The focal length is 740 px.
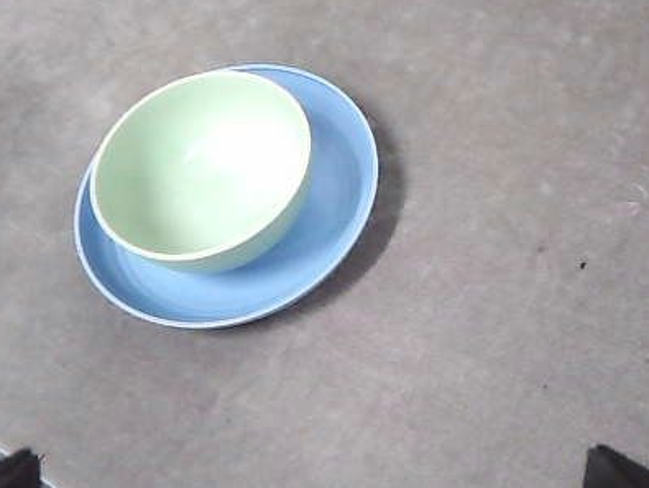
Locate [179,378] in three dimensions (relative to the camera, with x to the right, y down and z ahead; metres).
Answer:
(-0.085, 0.079, 0.430)

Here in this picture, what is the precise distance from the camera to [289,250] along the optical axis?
0.456 m

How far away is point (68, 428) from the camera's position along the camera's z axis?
0.427 metres

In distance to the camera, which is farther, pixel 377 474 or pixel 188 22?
pixel 188 22

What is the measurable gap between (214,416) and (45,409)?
10.7cm

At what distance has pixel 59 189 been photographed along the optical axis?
0.527 m

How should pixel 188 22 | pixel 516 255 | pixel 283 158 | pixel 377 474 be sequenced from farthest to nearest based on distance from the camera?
pixel 188 22, pixel 283 158, pixel 516 255, pixel 377 474

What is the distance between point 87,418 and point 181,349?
0.220ft

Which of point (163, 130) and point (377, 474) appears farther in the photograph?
point (163, 130)

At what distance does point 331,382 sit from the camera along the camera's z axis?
0.410m

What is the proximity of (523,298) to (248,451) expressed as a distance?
0.174 meters

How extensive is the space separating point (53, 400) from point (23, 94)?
10.50 inches

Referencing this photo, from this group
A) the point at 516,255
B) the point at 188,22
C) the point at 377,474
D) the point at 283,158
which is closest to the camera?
the point at 377,474

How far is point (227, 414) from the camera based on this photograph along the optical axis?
0.412 m

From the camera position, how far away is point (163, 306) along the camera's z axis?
449 mm

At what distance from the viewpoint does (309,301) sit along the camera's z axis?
439mm

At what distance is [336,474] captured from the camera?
382 mm

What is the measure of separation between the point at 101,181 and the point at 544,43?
0.302m

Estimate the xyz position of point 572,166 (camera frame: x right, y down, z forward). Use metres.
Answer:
(0.149, -0.046, 0.453)

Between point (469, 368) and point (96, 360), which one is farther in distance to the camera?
point (96, 360)

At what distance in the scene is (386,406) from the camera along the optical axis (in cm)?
39.6

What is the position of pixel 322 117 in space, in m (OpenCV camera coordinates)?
(-0.001, -0.084, 0.498)
